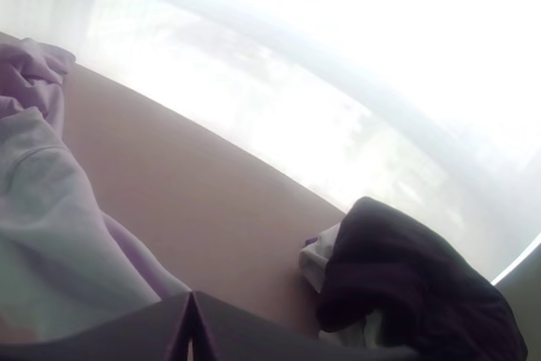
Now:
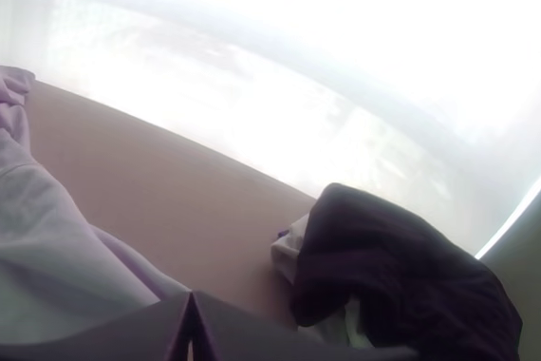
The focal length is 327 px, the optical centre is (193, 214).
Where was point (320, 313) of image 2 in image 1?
[343, 322]
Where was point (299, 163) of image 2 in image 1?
[327, 175]
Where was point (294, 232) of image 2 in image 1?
[323, 240]
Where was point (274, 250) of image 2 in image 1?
[303, 256]
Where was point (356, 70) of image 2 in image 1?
[392, 90]
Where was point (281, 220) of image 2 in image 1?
[308, 228]
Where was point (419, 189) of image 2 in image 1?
[439, 213]
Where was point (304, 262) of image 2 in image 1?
[332, 271]
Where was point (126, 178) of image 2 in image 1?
[163, 169]
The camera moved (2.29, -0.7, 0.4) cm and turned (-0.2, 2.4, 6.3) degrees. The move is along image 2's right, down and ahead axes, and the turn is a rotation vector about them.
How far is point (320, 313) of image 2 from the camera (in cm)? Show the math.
In image 1: (343, 322)
Lens distortion: too large to triangulate
Estimated depth ≈ 26.1 cm
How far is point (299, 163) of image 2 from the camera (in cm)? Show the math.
In image 1: (327, 175)
Lens distortion: too large to triangulate
Estimated depth ≈ 64.1 cm
